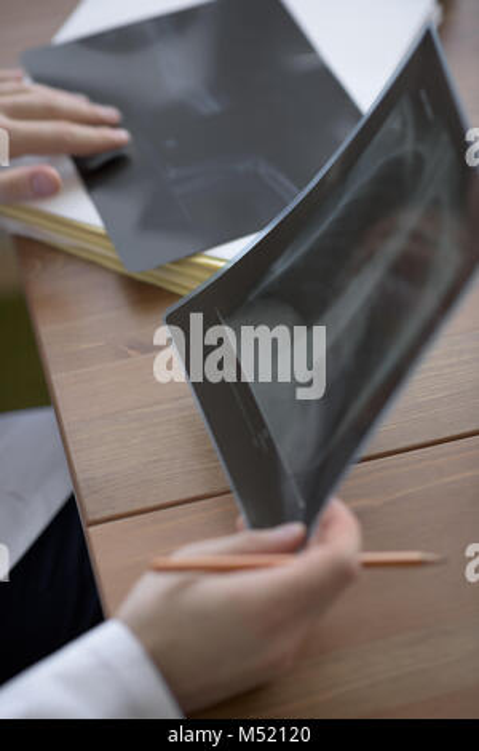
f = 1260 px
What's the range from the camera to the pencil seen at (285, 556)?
71.5 cm

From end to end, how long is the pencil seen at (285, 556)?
16.5 cm

